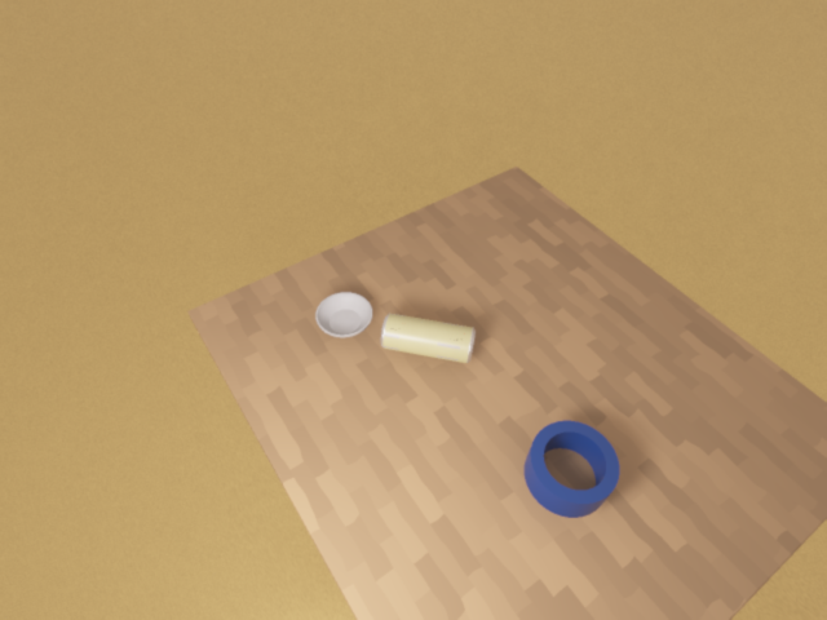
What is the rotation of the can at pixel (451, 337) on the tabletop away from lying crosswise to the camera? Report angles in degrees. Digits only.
12
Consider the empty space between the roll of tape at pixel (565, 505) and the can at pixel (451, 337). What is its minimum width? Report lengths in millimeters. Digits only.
146
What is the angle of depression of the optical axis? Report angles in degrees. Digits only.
51
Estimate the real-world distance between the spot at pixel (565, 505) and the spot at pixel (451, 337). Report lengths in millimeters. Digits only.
266
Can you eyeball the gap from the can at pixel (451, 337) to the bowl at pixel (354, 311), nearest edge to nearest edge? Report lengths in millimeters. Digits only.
25
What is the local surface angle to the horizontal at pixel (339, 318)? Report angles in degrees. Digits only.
1
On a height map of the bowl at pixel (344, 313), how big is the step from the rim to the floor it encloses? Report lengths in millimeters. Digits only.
19
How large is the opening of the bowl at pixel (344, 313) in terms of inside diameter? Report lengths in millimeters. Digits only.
82
